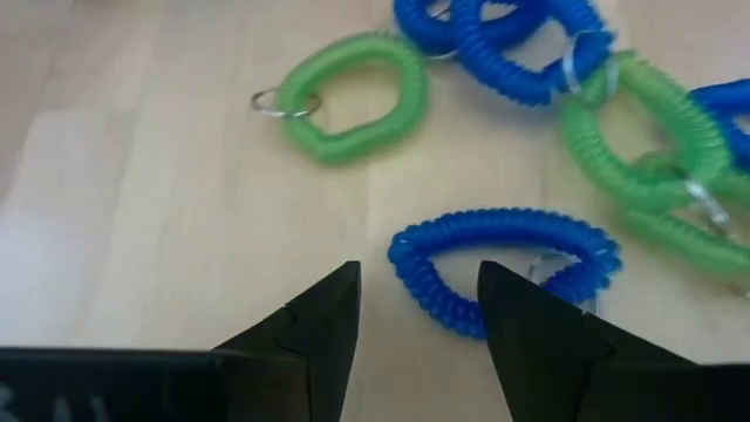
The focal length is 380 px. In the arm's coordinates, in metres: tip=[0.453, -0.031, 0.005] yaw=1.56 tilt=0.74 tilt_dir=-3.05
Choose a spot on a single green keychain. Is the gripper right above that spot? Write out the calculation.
Single green keychain: at (353, 99)
Going straight down, the gripper lands at: (413, 283)
Offset right in the picture ≈ -0.019 m
Offset up in the picture ≈ 0.069 m
Picture right, in the arm's axes = (cos(yaw), sin(yaw)) = (cos(1.56), sin(1.56)) = (0.011, 1.000)
Picture up, in the arm's axes = (-sin(yaw), cos(yaw)) = (-1.000, 0.011)
Move = offset right × picture right + offset up × picture up = -0.019 × (0.011, 1.000) + 0.069 × (-1.000, 0.011) = (-0.069, -0.018) m
Target = tip + move = (0.453, -0.031) + (-0.069, -0.018) = (0.384, -0.049) m
Distance to move = √((-0.069)² + (-0.018)²) = 0.071 m
Lined up (within 0.02 m)? 0.071 ≥ 0.02, so no
